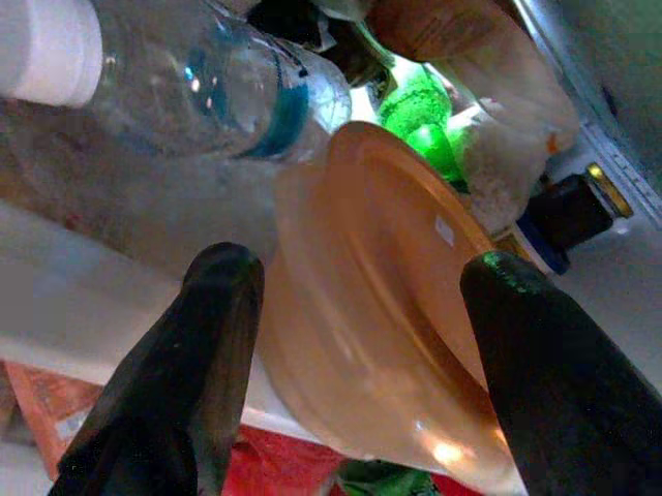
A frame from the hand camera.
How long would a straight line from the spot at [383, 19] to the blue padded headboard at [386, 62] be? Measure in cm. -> I can't find the blue padded headboard in this picture.
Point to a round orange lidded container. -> [372, 341]
